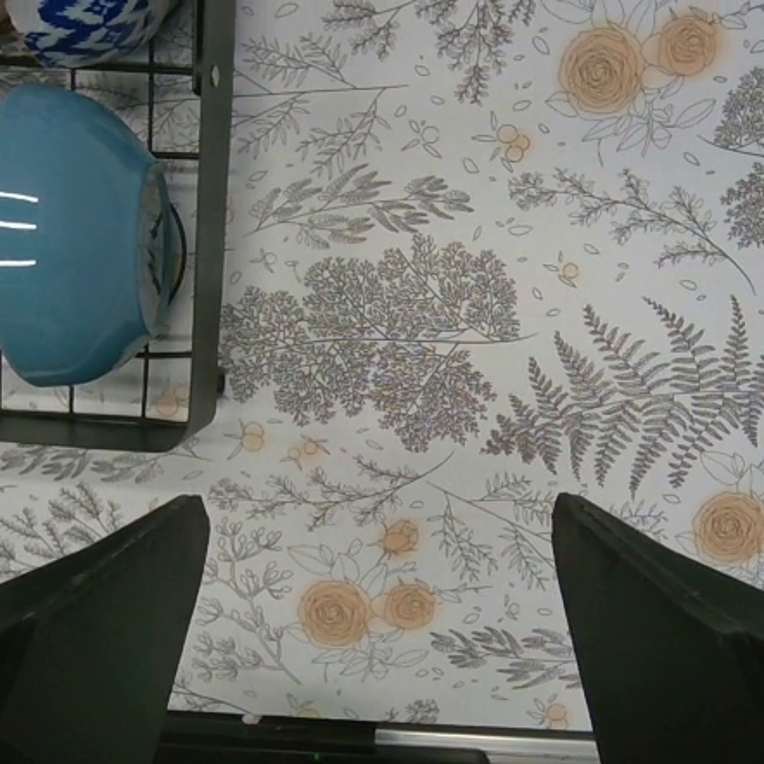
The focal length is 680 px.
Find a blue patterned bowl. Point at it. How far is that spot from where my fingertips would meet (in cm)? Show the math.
Where the fingertips would meet: at (378, 509), depth: about 14.9 cm
Blue patterned bowl: at (66, 33), depth: about 24.5 cm
Ahead = object depth - fingertip depth = 24.5 - 14.9 = 9.6 cm
Right of the fingertips: about -11.4 cm
Down from the fingertips: about -16.1 cm
Straight-line distance = sqrt(ahead^2 + right^2 + down^2) = sqrt(9.6^2 + (-11.4)^2 + (-16.1)^2) = 21.9 cm
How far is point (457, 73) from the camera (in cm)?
31.9
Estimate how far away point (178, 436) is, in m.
0.294
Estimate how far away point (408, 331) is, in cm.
34.1
